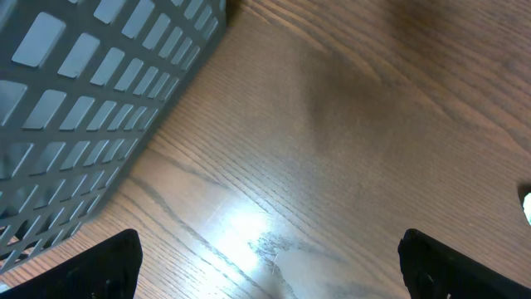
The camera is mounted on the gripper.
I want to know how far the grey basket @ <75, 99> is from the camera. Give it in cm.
16.2 cm.

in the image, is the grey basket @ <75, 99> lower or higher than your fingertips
Higher.

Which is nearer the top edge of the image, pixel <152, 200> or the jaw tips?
Pixel <152, 200>.

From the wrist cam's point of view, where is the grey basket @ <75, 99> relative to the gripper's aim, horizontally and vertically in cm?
11.6 cm left, 2.9 cm up.

